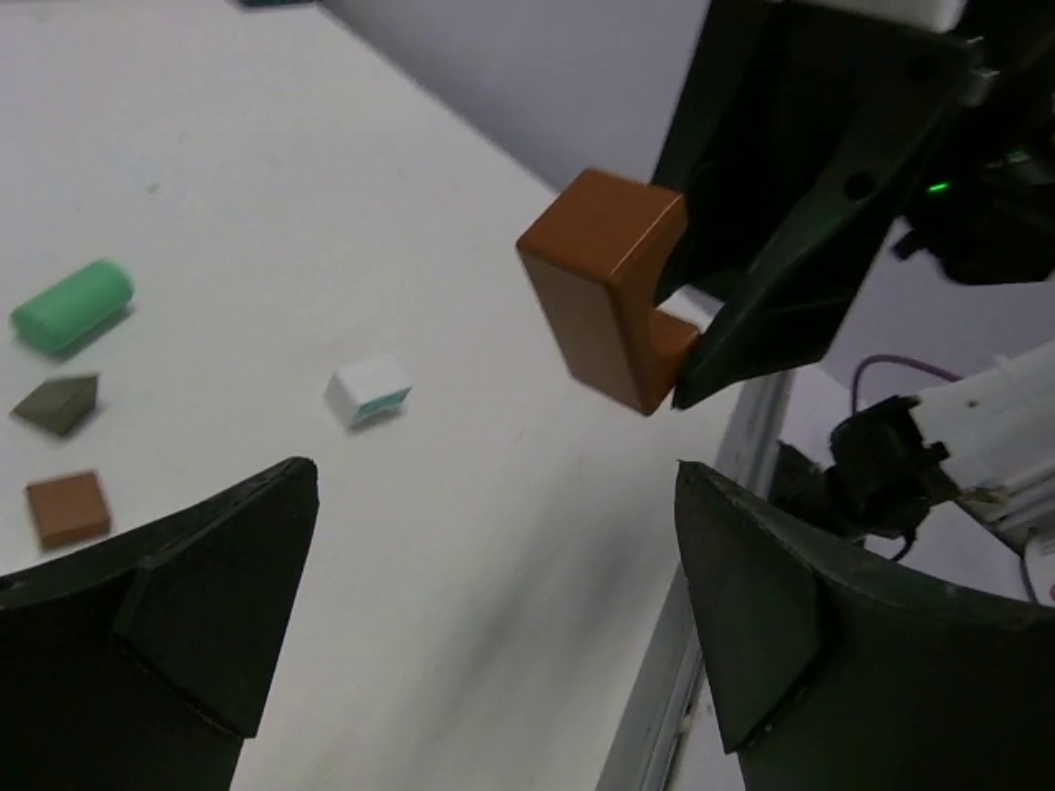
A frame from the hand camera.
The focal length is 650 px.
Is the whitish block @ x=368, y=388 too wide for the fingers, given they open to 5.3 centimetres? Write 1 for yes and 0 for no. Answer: 0
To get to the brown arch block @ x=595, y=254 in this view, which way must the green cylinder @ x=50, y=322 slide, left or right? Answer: Right
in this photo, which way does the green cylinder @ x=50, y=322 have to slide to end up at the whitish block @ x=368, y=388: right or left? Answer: Right
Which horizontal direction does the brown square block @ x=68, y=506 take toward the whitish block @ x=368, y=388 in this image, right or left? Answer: Right
